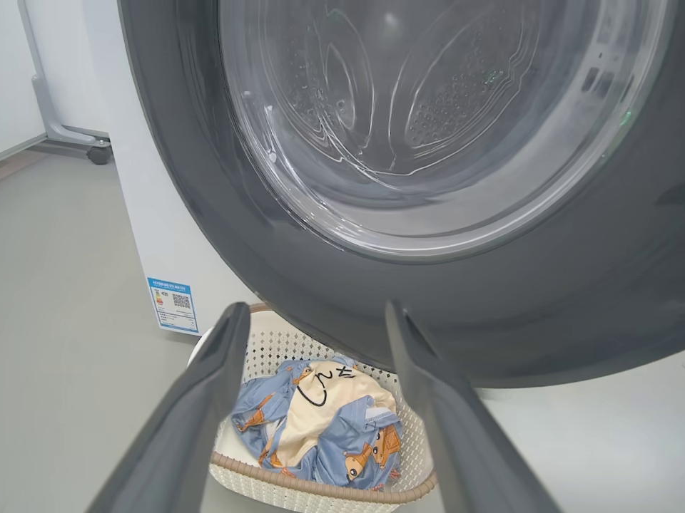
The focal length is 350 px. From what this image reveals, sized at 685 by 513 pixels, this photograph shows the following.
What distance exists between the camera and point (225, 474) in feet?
1.156

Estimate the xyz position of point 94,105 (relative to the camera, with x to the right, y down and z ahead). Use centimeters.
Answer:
(-63.2, -38.8, 83.1)

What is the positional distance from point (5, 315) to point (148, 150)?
1.506ft

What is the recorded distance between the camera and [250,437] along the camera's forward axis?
44.4cm

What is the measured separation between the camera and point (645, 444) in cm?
57.0

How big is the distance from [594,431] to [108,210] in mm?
1076

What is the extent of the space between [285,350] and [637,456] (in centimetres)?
55.1

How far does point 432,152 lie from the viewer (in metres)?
0.392

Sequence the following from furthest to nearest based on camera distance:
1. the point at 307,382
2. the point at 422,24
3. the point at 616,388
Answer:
1. the point at 616,388
2. the point at 307,382
3. the point at 422,24

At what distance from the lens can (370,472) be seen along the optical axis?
0.422 metres

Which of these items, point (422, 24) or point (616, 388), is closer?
point (422, 24)

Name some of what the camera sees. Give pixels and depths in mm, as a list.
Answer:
- washing machine [155,235]: 446 mm

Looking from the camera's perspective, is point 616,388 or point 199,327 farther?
point 616,388

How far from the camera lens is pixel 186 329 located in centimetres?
55.6

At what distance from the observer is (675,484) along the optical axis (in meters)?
0.524

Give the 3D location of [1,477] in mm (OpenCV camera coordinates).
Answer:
(-410, 270, 378)

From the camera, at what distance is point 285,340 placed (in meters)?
0.508

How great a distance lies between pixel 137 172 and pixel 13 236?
0.580 metres
